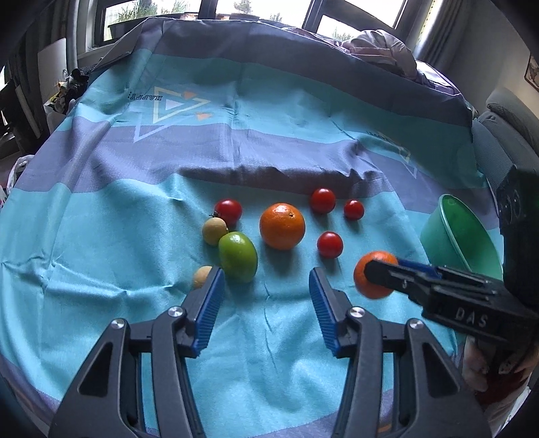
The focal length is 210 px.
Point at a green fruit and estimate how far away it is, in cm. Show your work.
Location: (238, 256)
Edge pixels: (233, 231), (243, 282)
Span in the image = sqrt((243 - 233)**2 + (282 - 231)**2) = 52 px
Actual span ~ 4.4 cm
Depth = focal length * actual span / span in the image = 210 * 4.4 / 52 = 17.8 cm
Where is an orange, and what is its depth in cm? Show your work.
Location: (281, 221)
Edge pixels: (282, 203), (282, 250)
Span in the image = 250 - 203 = 47 px
Actual span ~ 4.5 cm
Depth = focal length * actual span / span in the image = 210 * 4.5 / 47 = 20.1 cm
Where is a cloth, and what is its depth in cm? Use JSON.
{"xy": [201, 117], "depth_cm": 33.2}
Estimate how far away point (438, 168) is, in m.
0.52
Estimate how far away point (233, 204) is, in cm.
20.8
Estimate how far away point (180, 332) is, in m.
0.07
